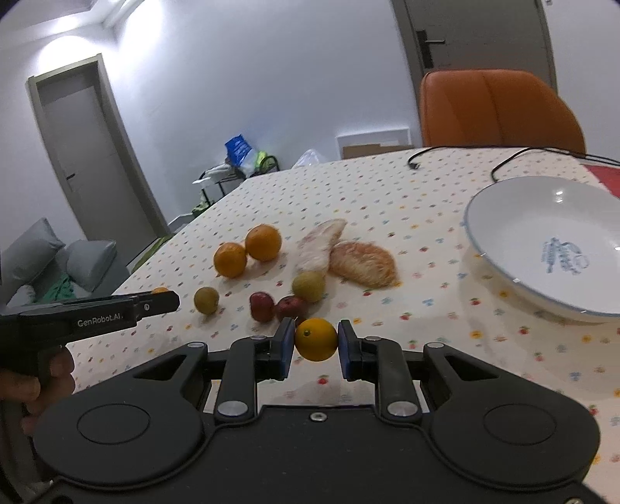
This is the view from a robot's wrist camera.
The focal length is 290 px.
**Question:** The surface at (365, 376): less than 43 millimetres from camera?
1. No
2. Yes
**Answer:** 1. No

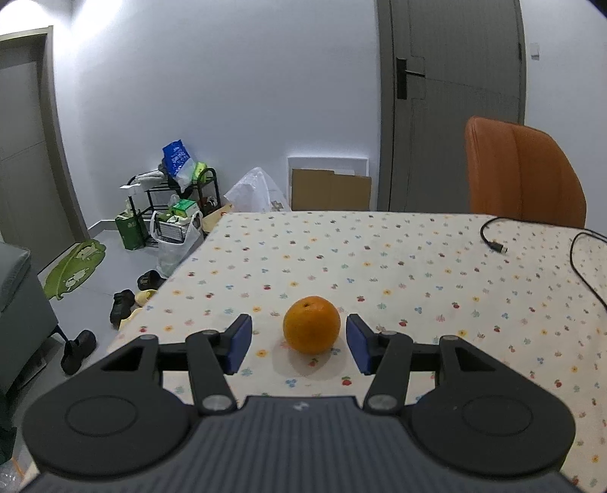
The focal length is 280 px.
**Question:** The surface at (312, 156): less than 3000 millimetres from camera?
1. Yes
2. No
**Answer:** 1. Yes

